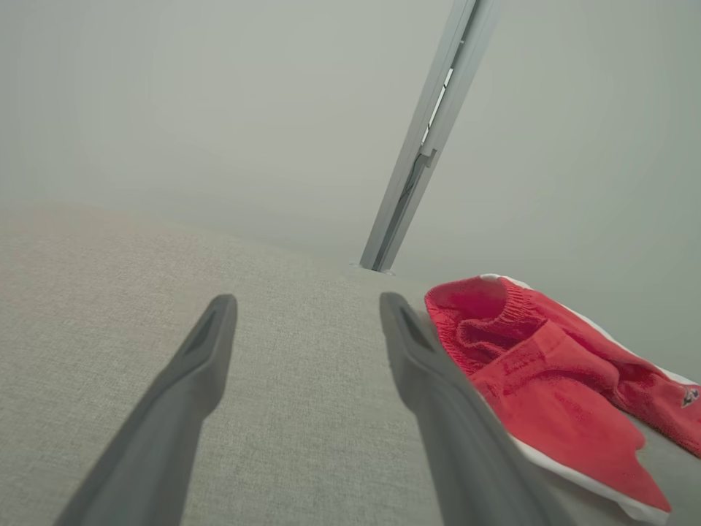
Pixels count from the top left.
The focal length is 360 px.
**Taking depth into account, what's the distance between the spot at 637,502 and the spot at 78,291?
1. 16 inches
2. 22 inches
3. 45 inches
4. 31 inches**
1

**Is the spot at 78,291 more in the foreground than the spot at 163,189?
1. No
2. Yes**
2

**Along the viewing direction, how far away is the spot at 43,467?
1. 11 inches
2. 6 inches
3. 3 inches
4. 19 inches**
2

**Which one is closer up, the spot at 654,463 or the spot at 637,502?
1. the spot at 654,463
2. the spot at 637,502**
2

